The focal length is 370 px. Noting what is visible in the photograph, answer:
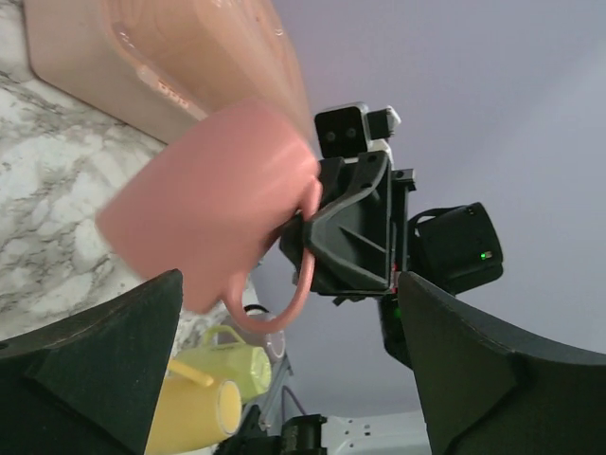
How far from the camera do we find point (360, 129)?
295 mm

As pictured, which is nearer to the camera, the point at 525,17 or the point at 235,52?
the point at 235,52

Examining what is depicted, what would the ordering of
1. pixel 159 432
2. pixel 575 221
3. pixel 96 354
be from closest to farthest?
1. pixel 96 354
2. pixel 159 432
3. pixel 575 221

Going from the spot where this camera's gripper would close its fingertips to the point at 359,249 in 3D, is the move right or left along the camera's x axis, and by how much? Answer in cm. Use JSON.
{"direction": "right", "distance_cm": 4.0}

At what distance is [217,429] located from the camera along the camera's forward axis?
1.233 feet

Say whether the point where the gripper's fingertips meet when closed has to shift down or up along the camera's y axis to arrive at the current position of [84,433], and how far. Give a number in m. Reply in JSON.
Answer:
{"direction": "down", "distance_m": 0.027}

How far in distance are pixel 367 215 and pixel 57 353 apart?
20.2 cm

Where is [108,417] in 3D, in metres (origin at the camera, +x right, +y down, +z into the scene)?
(-0.050, 0.047, 0.093)

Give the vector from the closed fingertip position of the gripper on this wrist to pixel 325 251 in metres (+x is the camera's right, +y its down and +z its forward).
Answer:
(0.017, -0.009, 0.041)

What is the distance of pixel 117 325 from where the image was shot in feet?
0.319

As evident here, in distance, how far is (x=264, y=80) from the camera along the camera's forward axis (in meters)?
0.471

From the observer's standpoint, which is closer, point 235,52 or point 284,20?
point 235,52

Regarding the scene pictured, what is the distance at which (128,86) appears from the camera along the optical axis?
40.3 cm

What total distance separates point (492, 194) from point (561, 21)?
0.314 meters

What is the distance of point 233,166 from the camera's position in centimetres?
19.3

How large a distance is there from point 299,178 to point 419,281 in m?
0.097

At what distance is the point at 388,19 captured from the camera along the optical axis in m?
0.695

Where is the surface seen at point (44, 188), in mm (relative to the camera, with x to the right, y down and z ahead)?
(-256, -43, 360)

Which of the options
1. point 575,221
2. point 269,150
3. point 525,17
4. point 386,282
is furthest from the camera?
point 575,221

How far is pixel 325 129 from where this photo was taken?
30.1cm

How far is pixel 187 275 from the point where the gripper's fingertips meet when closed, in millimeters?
72

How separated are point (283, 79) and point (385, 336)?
1.269 feet

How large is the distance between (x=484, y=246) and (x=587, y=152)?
21.09 inches

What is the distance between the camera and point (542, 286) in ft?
2.401

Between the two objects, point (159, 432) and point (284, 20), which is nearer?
point (159, 432)

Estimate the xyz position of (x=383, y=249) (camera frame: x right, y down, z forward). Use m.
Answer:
(0.050, 0.011, 0.239)

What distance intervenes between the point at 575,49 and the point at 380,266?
0.678 m
